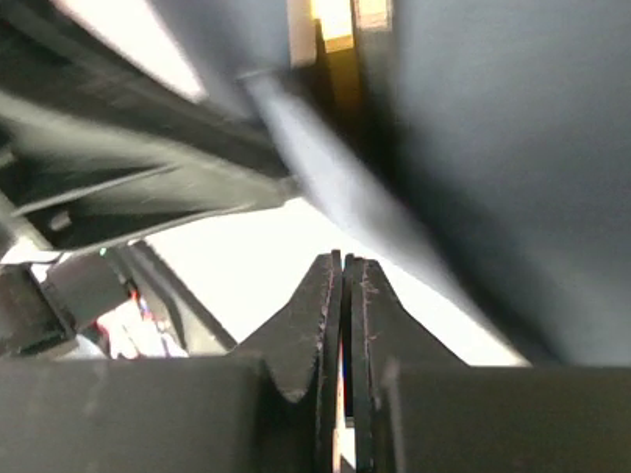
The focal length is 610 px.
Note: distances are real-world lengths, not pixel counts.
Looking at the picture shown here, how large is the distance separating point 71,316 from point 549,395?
1.823ft

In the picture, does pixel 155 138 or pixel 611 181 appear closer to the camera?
pixel 611 181

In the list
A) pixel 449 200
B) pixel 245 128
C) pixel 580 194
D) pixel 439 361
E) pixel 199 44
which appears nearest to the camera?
pixel 439 361

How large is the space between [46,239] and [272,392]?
0.559 feet

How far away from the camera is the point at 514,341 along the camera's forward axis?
146mm

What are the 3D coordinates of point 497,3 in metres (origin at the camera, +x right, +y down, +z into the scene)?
(0.031, -0.040, 0.100)

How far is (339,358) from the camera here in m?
0.088

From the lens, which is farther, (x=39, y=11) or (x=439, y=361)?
(x=39, y=11)

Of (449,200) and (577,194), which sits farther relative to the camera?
(449,200)

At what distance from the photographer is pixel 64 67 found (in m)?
0.165

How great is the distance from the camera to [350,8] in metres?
0.132

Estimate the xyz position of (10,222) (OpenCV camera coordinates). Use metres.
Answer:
(-0.088, -0.004, 0.182)

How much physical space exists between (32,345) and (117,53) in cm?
39.4

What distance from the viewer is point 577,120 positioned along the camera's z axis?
0.100m

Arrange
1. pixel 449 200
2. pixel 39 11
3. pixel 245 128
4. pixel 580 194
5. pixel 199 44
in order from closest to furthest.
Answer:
pixel 580 194
pixel 449 200
pixel 39 11
pixel 245 128
pixel 199 44

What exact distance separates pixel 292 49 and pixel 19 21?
0.072 metres

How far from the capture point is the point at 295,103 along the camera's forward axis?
0.163 m

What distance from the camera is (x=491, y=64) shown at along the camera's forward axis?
0.109 m

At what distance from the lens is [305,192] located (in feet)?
0.628

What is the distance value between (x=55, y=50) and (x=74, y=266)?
41.5 cm

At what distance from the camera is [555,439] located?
0.104 feet

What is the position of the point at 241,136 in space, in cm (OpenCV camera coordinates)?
(-2.2, -3.0, 18.5)

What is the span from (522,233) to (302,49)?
7.3 cm
